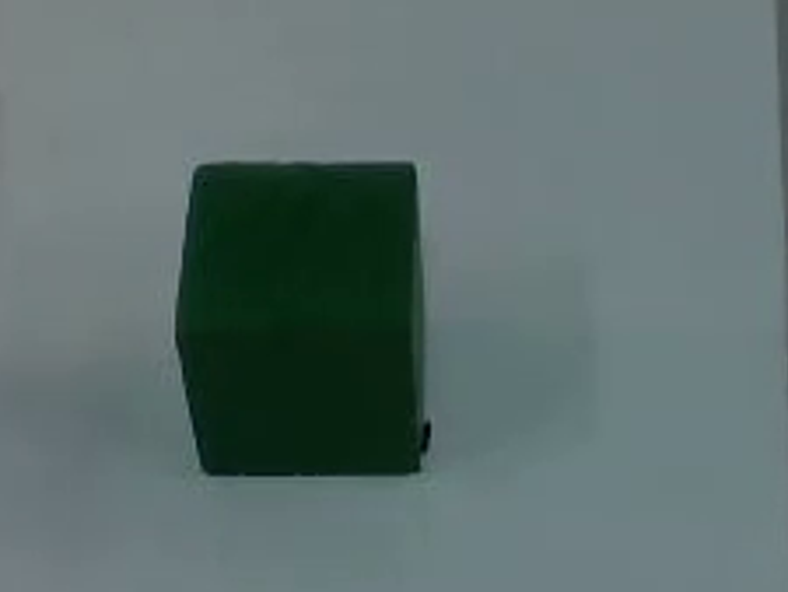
The green cube seen at <302, 313> less wide than 7 centimetres? (Y/N)
Answer:
Y.
How far back from the lens is the green cube seen at <302, 313>? A rough figure will do. Say it as you would aloud.
Answer:
Forty-three centimetres.
